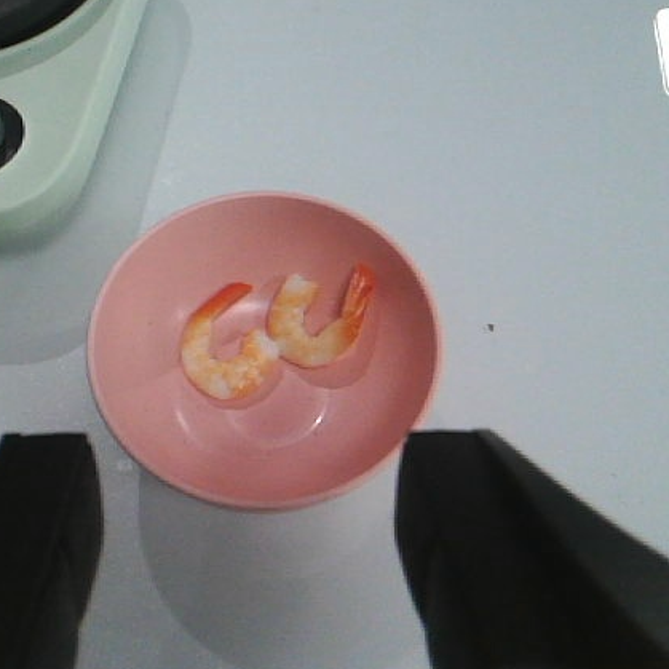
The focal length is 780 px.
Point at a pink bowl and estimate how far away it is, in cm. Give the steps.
Pixel: (292, 444)
Opposite edges: (88, 351), (438, 351)
Apparent span = 438 − 88 = 350 px
Real span ≈ 13.3 cm
Depth = focal length × real span / apparent span = 780 × 13.3 / 350 = 29.6 cm
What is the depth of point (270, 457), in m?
0.323
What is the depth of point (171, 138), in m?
0.431
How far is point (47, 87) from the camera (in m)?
0.371
